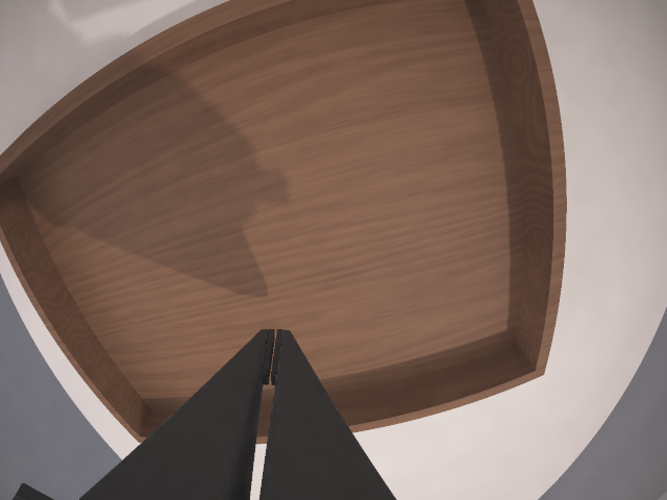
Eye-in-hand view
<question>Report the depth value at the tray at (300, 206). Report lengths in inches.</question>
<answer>4.5</answer>
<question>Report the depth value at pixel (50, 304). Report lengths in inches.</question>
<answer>4.3</answer>
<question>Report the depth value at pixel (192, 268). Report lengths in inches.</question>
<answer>4.8</answer>
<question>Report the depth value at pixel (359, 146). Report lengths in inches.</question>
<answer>4.2</answer>
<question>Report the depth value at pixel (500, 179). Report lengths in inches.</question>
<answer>4.4</answer>
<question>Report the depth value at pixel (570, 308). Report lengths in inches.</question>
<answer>5.7</answer>
